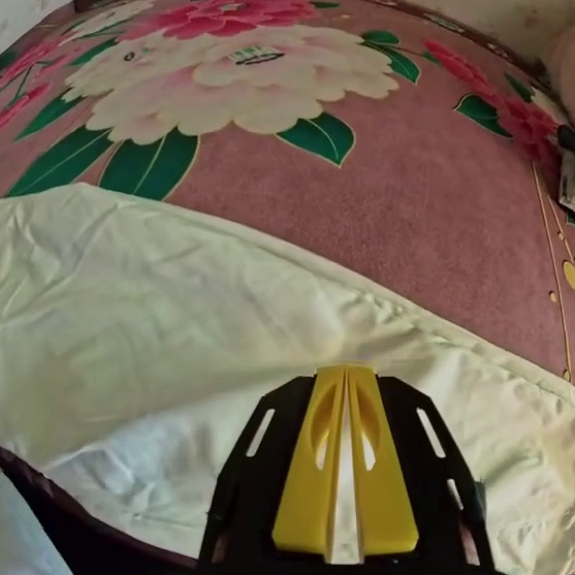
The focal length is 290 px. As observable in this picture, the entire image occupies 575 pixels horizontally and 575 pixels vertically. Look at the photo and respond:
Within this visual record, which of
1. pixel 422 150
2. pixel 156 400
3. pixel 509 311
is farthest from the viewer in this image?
pixel 422 150

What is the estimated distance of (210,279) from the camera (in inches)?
13.14

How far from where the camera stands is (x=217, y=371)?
0.284 m

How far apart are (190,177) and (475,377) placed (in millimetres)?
483

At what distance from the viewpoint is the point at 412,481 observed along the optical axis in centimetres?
5.6

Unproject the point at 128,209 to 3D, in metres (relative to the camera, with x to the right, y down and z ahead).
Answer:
(-0.218, -0.117, 0.378)

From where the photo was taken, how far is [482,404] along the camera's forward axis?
0.939 ft

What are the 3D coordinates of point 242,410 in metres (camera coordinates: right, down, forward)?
(-0.047, 0.114, 0.260)

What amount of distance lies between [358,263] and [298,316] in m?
0.113

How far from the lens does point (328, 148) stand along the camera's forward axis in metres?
0.469

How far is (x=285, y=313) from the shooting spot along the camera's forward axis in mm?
320

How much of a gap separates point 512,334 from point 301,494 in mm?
444

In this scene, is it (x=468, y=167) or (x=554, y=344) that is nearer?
(x=554, y=344)

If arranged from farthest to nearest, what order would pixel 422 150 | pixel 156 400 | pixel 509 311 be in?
pixel 422 150 → pixel 509 311 → pixel 156 400

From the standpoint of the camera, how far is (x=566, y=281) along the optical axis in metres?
0.415

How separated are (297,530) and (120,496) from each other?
26.4 cm

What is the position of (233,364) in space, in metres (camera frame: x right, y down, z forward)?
(-0.057, 0.076, 0.289)

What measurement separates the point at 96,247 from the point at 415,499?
0.422m

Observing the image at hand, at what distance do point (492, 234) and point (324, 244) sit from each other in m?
0.313

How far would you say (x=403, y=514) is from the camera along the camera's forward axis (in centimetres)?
4.8

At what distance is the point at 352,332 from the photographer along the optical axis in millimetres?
313

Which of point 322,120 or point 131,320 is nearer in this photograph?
point 131,320

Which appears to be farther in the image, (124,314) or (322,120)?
(322,120)
